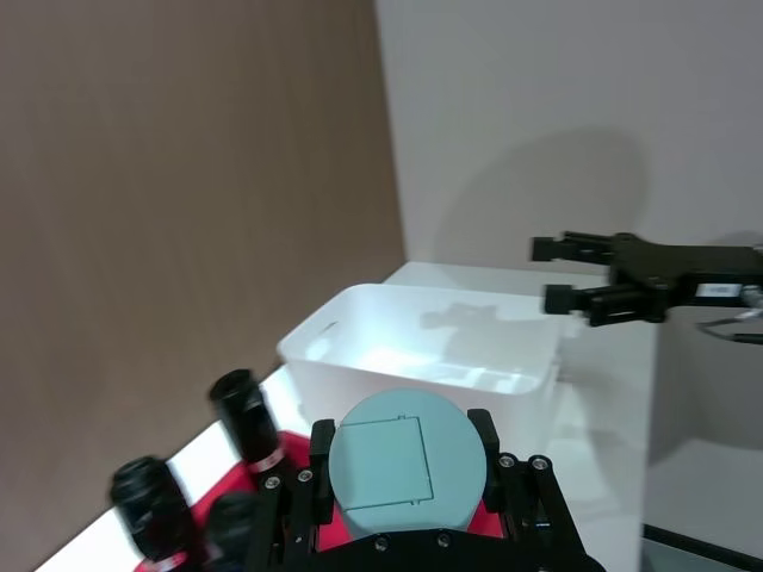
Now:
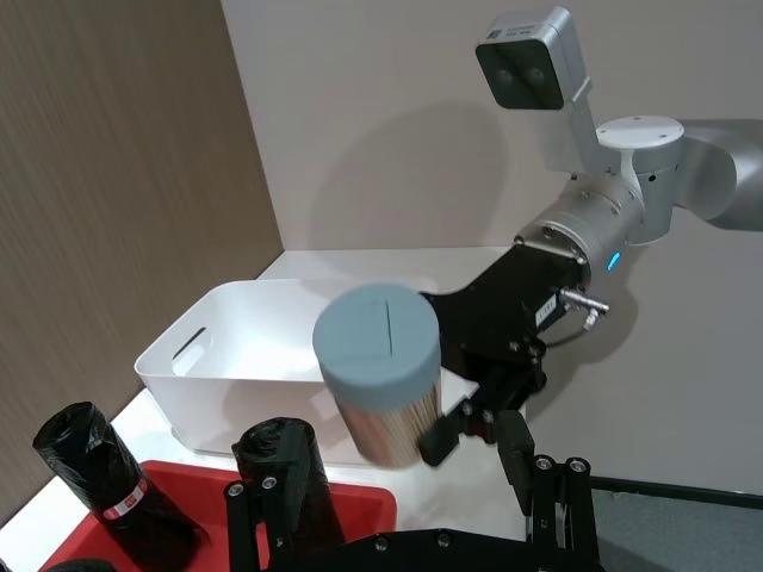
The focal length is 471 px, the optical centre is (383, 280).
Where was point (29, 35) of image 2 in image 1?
[230, 62]
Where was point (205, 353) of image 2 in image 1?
[334, 344]
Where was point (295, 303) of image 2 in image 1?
[419, 309]
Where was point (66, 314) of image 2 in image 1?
[227, 294]
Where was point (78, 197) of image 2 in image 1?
[247, 196]
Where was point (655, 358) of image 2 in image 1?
out of view
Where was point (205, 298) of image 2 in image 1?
[341, 295]
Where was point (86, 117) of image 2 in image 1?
[261, 129]
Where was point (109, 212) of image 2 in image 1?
[268, 211]
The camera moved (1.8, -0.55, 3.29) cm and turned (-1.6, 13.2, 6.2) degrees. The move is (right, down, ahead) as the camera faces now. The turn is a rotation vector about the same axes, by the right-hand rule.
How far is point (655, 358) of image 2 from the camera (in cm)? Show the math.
Same point in image 1: out of view, so can't triangulate
Depth by eye ≈ 91.2 cm
